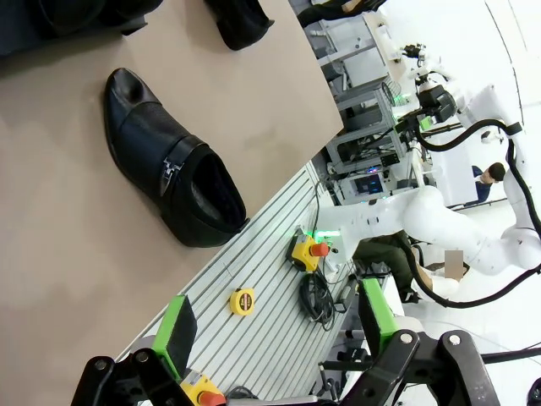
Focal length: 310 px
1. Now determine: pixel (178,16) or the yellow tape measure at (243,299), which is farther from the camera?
yellow tape measure at (243,299)
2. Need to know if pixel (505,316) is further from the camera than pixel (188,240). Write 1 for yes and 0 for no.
1
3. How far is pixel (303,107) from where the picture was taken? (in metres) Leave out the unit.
0.783
